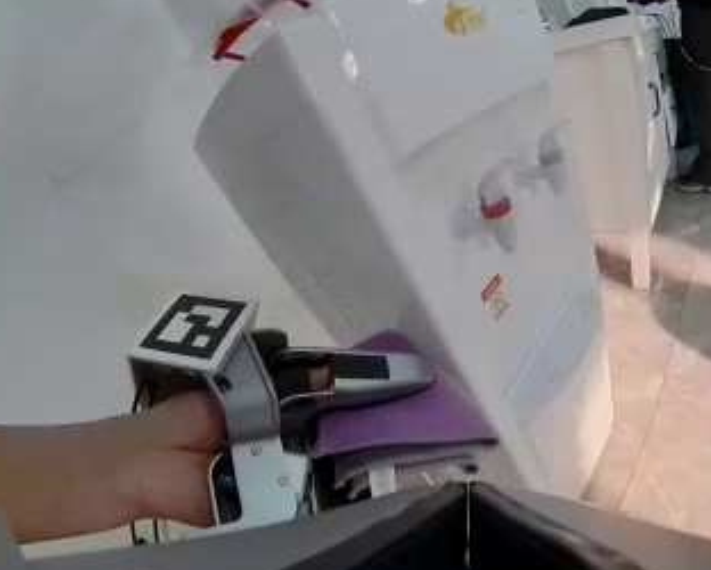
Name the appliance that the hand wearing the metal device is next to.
A white water dispenser
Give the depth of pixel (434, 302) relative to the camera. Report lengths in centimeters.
The camera sees pixel (434, 302) at a depth of 24.4 cm.
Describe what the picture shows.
A hand wearing a metal gripper device with a black-and-white square marker holds a purple cloth against the side of a white water dispenser, with a white cabinet and tiled floor in the background.
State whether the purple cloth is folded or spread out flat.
The purple cloth is folded.
